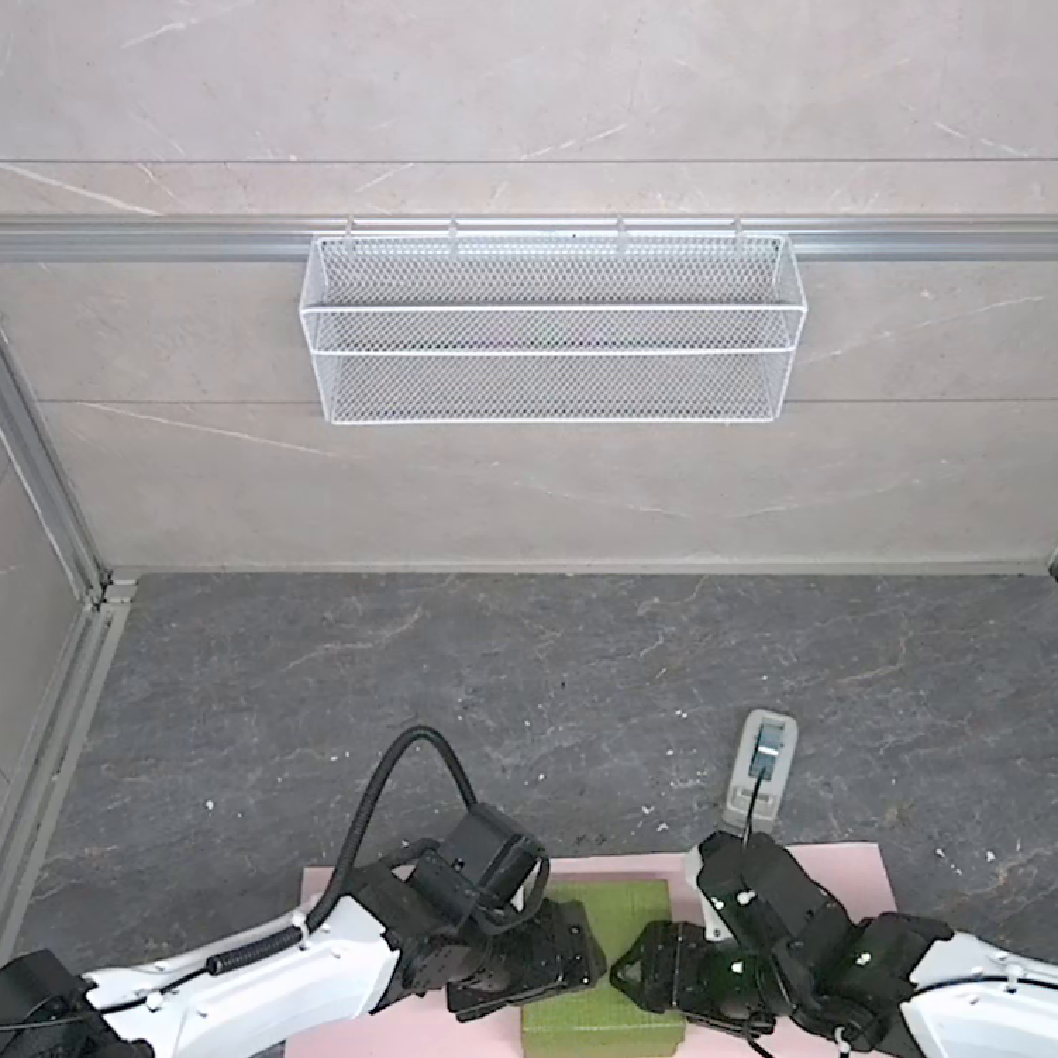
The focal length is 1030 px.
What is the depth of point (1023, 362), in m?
1.051
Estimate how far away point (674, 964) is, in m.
0.753
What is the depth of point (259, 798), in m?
1.037
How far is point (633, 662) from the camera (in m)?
1.147
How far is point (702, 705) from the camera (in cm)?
111.0
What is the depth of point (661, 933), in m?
0.771
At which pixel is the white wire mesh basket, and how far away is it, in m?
(407, 341), 0.955 m
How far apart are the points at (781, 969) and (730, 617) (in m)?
0.584
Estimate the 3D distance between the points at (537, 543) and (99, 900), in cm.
61.2
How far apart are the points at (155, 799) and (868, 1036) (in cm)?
72.1
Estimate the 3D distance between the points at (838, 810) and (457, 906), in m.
0.494
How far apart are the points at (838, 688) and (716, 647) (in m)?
0.140
